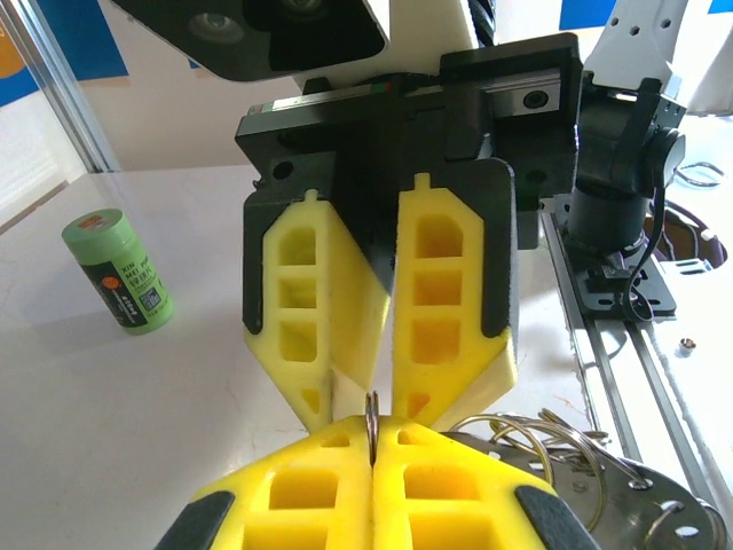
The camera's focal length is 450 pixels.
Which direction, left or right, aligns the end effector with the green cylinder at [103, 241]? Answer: Left.
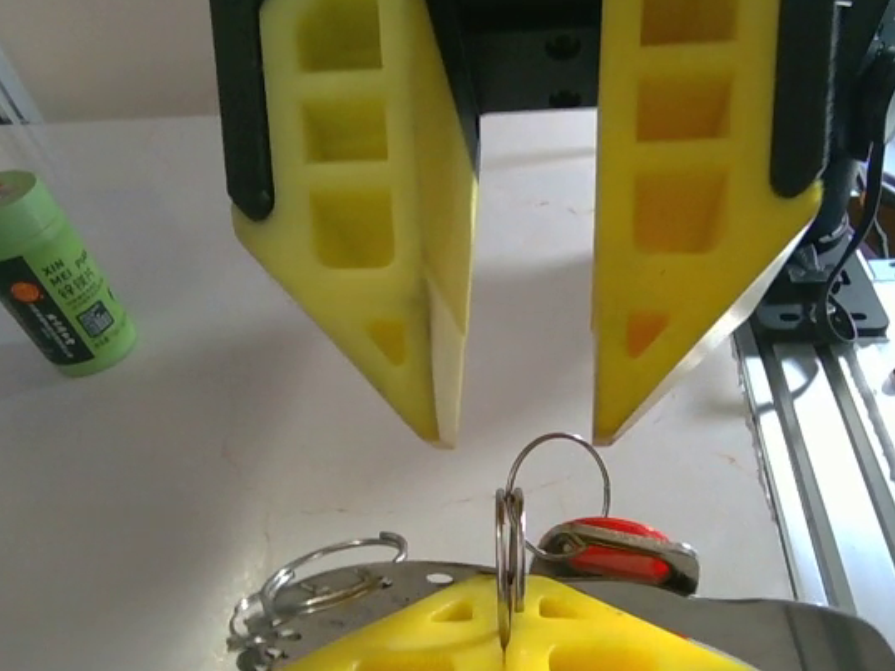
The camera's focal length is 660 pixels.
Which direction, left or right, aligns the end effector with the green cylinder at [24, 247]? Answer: Left.
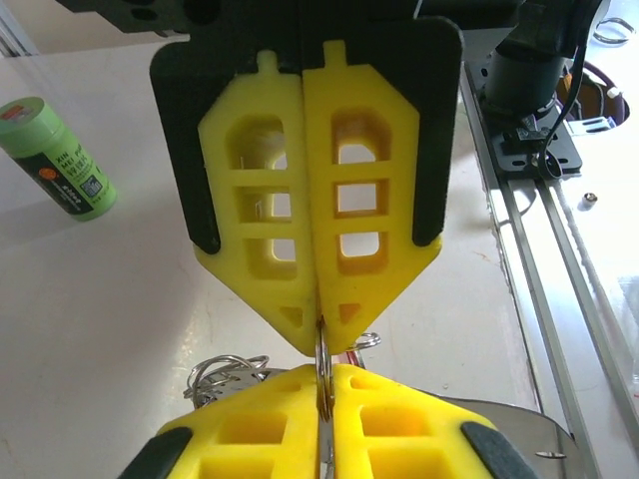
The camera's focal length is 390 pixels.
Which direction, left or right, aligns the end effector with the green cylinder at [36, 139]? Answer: Left.
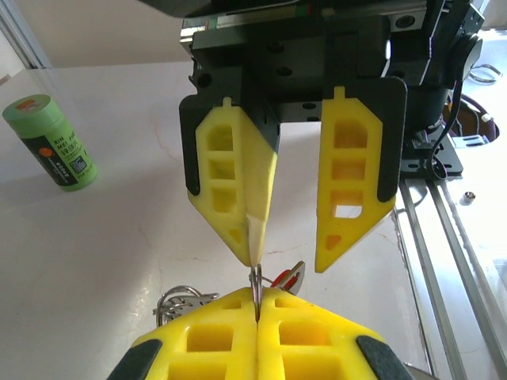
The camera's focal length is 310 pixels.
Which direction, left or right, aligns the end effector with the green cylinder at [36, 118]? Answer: Left.
